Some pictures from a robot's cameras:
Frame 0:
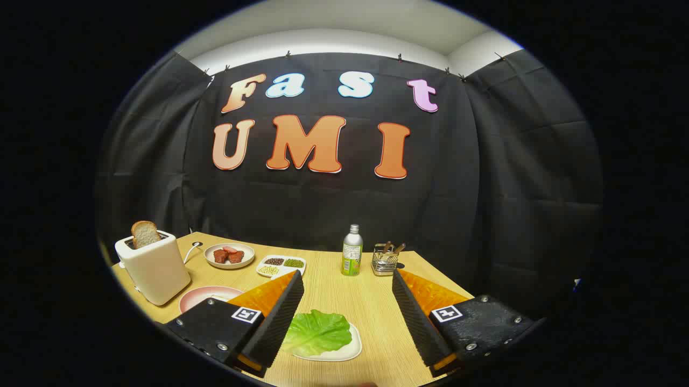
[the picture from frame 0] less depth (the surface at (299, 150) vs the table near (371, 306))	The table near (371, 306).
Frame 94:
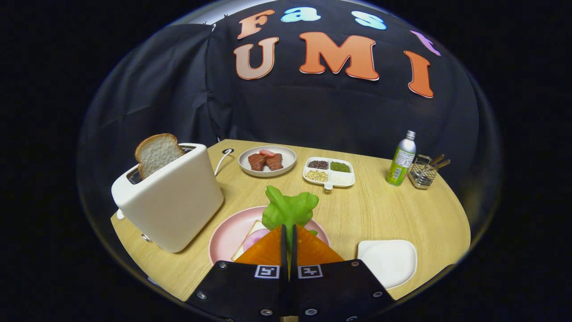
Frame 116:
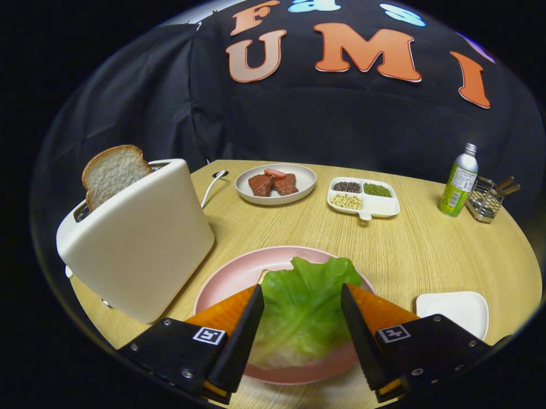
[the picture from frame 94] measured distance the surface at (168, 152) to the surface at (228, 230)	8 inches.
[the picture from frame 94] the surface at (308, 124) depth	28 inches.
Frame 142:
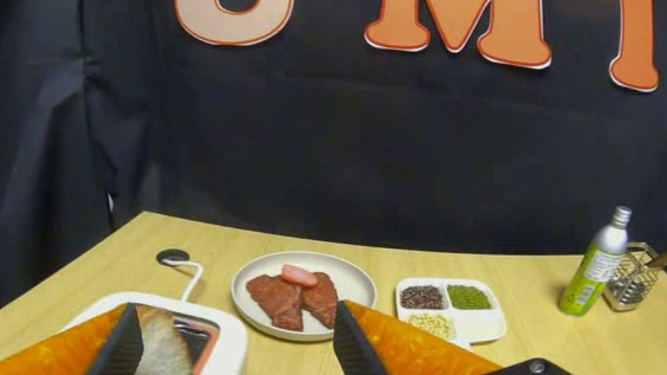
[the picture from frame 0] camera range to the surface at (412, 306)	3 inches.
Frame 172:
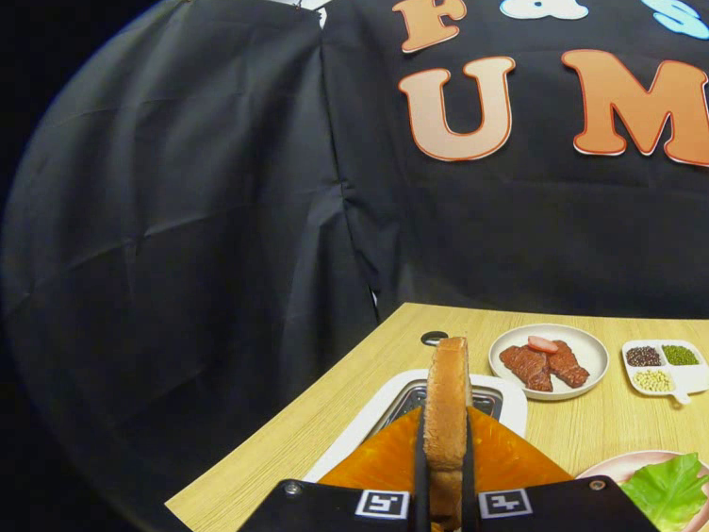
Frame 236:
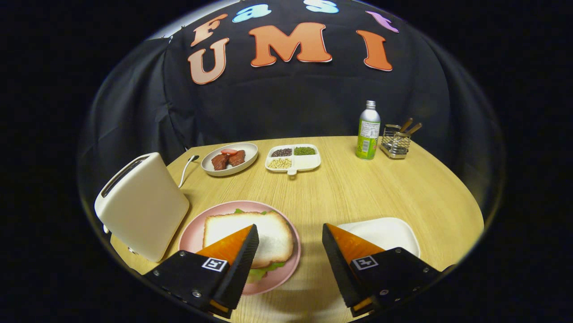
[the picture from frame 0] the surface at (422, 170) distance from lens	32 inches.
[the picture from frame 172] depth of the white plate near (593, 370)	14 inches.
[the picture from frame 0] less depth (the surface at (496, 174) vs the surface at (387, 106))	The surface at (496, 174).
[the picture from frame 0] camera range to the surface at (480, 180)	29 inches.
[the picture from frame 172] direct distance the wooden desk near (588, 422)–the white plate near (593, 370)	5 inches.
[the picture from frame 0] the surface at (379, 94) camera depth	30 inches.
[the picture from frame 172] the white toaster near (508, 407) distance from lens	7 inches.
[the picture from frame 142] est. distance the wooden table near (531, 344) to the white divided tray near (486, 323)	3 inches.
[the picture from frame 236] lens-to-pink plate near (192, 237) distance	8 inches.
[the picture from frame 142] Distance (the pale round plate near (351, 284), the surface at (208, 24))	25 inches.
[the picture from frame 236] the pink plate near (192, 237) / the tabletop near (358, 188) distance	15 inches.
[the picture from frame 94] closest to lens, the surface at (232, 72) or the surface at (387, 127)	The surface at (387, 127).
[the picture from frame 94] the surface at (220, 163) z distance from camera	19 inches.
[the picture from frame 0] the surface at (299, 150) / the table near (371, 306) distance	31 inches.
